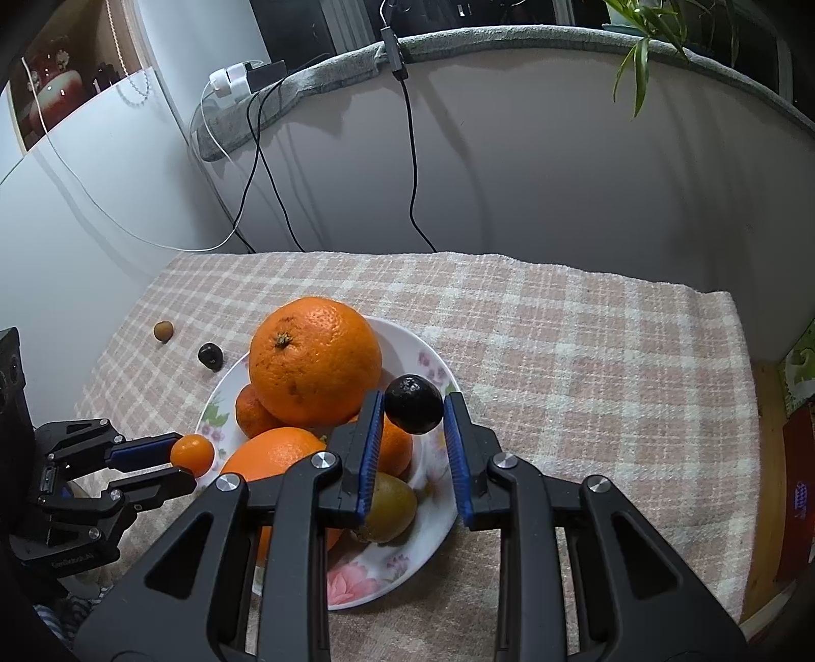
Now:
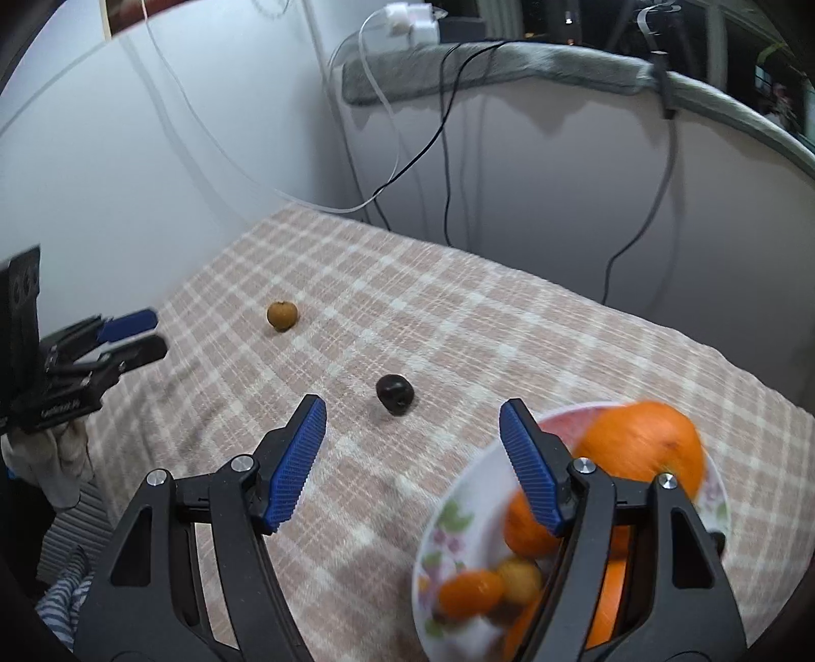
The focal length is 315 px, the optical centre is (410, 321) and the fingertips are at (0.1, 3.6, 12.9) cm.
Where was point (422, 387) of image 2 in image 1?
[231, 349]
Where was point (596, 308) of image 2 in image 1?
[364, 259]
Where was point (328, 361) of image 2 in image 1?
[186, 351]
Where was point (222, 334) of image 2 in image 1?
[135, 358]
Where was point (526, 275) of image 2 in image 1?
[315, 252]
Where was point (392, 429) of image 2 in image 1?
[212, 380]
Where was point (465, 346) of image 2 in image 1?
[259, 315]
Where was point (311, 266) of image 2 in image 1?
[185, 294]
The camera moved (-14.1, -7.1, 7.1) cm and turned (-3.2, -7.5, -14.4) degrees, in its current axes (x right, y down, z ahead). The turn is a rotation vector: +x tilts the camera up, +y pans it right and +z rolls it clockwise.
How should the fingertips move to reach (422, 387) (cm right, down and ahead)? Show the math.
Match in image 1: (231, 349)
Lens distortion: too large to triangulate
Depth ≈ 21.0 cm
Right of the camera = (x - centre x) · depth / focal length = (422 - 410) · 21.0 / 315 = 0.8 cm
Down from the camera = (y - centre y) · depth / focal length = (387 - 321) · 21.0 / 315 = 4.4 cm
From the fingertips = (right, down, depth) - fingertips = (0.8, 4.4, 21.0) - (0.1, 3.6, 12.9) = (0.7, 0.8, 8.1) cm
Between the fingers? no
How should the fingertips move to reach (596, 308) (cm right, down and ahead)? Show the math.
Match in image 1: (364, 259)
Lens distortion: too large to triangulate
Depth ≈ 22.6 cm
Right of the camera ≈ 15.3 cm
Down from the camera ≈ -1.1 cm
From the fingertips = (right, down, depth) - fingertips = (15.3, -1.1, 22.6) - (0.1, 3.6, 12.9) = (15.2, -4.7, 9.7) cm
Between the fingers? no
